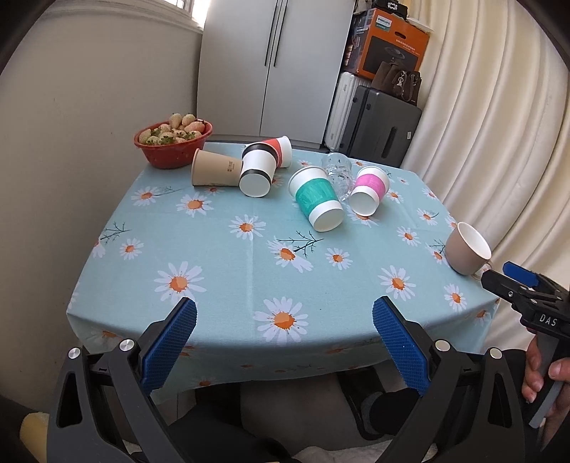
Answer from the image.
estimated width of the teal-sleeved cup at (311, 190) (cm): 6
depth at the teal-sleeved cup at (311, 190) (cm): 34
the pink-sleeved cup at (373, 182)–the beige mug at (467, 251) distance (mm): 228
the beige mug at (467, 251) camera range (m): 0.30
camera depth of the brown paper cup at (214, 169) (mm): 359
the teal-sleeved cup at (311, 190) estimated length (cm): 11
